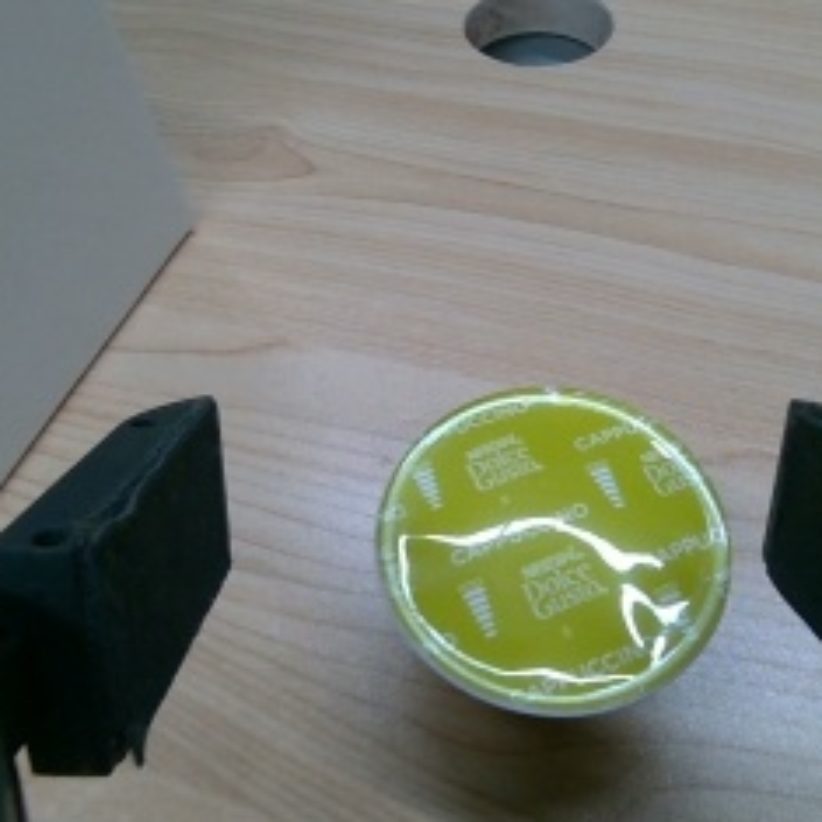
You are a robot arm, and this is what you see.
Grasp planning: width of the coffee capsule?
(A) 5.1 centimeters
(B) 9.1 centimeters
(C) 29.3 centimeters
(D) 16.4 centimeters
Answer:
(A) 5.1 centimeters
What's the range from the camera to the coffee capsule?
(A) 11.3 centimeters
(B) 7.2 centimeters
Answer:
(A) 11.3 centimeters
